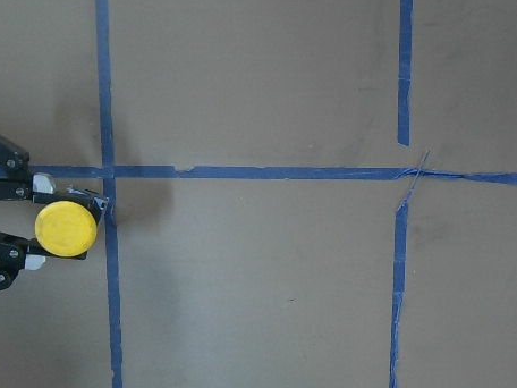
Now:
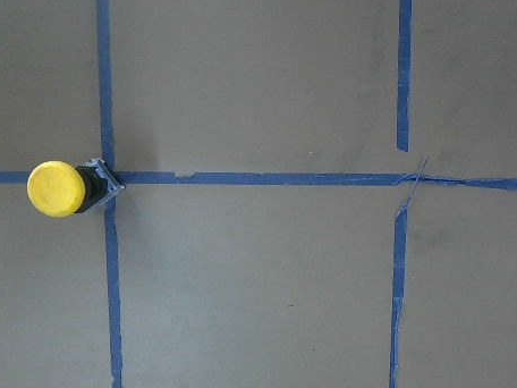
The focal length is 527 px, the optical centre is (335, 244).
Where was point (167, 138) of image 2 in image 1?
[167, 132]
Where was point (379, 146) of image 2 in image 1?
[379, 140]
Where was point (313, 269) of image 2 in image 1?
[313, 263]
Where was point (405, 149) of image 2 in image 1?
[406, 143]
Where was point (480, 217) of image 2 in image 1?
[480, 211]
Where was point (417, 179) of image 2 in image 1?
[418, 174]
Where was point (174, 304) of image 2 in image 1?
[174, 298]
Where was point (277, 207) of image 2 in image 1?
[277, 201]
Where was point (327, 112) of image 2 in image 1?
[327, 106]
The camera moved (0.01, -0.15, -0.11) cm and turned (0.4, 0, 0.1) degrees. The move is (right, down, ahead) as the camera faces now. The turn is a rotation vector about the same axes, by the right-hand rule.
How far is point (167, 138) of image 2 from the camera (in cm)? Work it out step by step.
Same point in image 1: (167, 132)
Lens distortion: small
Without the rotation = (167, 132) rotated by (-0.4, 0, -0.1) degrees = (167, 136)
Parallax in y = 136 - 138 = -2 px, too small to triangulate
Estimated depth ~ 43.0 cm
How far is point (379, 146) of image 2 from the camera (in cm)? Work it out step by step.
Same point in image 1: (379, 140)
Lens distortion: small
Without the rotation = (379, 140) rotated by (-0.4, 0, -0.1) degrees = (379, 144)
Parallax in y = 144 - 146 = -2 px, too small to triangulate
Estimated depth ~ 43.5 cm
